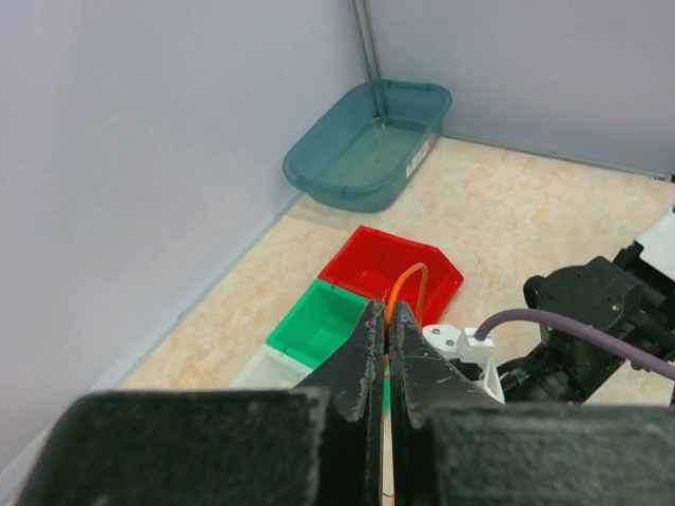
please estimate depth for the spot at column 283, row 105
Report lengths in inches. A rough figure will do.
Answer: roughly 35 in
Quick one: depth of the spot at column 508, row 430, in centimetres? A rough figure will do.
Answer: roughly 3 cm
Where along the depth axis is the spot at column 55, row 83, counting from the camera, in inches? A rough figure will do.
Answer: roughly 23 in
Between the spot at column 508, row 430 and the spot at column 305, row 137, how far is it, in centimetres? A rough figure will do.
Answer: roughly 94 cm
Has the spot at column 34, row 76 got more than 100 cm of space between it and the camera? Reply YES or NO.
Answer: NO
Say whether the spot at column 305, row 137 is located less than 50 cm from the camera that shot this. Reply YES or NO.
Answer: NO
